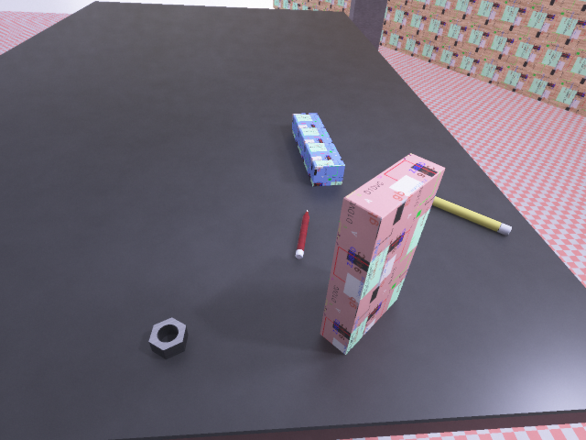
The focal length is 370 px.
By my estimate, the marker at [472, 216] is 55 cm from the camera.
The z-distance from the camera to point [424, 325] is 41 cm.
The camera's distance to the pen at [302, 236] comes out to 50 cm.
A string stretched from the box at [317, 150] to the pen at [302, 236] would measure 19 cm.
